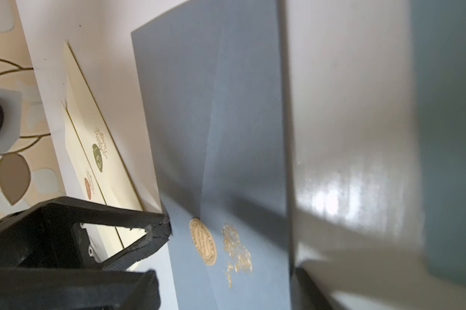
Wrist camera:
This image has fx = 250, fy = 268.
Determine which is closer to the fingertips between the blue envelope at pixel <207, 49> and the round gold seal at pixel <202, 238>. -> The round gold seal
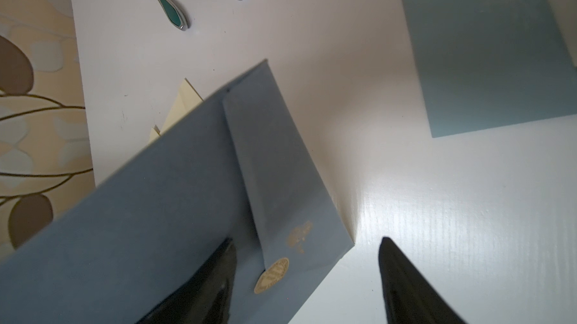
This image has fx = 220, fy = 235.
Determine which is closer to the fingertips between the envelope at pixel <103, 242> and the gold sticker at pixel <276, 272>. -> The gold sticker
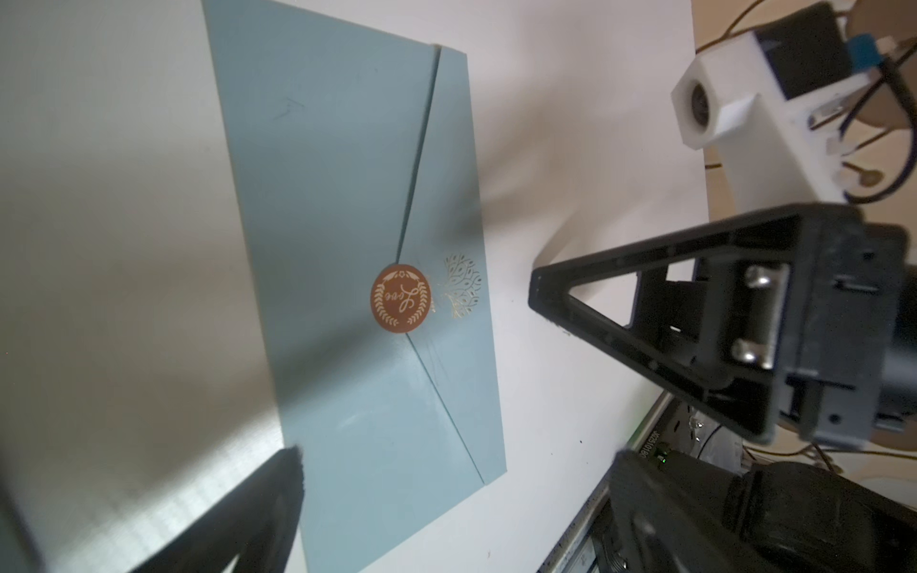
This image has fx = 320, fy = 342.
Determine which is closer to the fingertips between the round copper sticker at pixel <399, 297> and the envelope at pixel <345, 102>. -> The round copper sticker
